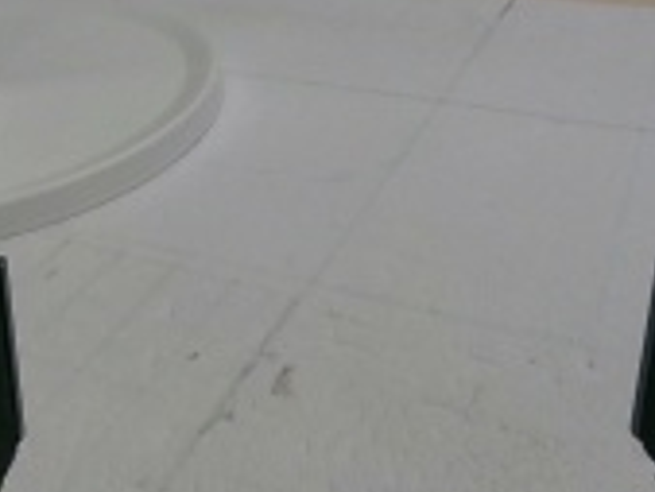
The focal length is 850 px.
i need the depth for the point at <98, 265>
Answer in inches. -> Around 9.7 inches.
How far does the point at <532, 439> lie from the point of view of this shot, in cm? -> Around 19.3 centimeters.
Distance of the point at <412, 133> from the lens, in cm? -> Around 31.6 centimeters.
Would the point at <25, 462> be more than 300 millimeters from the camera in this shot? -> Nope.
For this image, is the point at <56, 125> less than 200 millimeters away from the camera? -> Nope.
